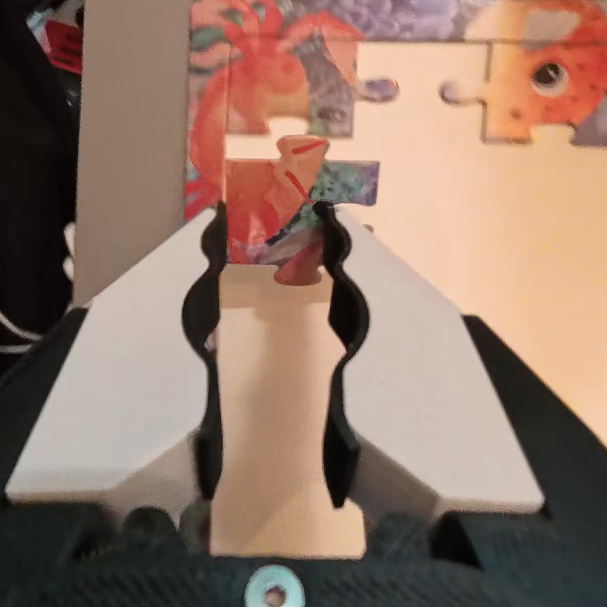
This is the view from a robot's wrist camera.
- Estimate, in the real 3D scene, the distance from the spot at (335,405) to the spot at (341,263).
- 1.5in
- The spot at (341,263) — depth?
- 4.2in
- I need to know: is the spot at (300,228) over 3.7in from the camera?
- yes
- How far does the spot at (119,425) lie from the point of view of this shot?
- 2.9in
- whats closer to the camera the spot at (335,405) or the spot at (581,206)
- the spot at (335,405)
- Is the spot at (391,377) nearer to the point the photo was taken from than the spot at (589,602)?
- no
